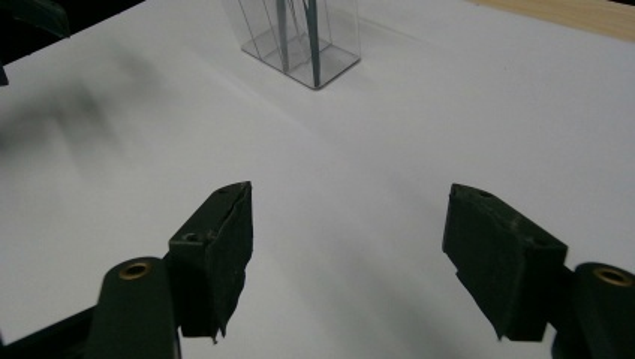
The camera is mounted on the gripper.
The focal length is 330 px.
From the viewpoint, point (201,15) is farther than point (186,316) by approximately 35 cm.
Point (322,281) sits 18 cm from the camera.
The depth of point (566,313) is 6 cm.
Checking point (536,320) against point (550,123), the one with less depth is point (536,320).
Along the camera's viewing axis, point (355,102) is 27 cm out.
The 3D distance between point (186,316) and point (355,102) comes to 22 cm.
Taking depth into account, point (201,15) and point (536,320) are 47 cm apart.
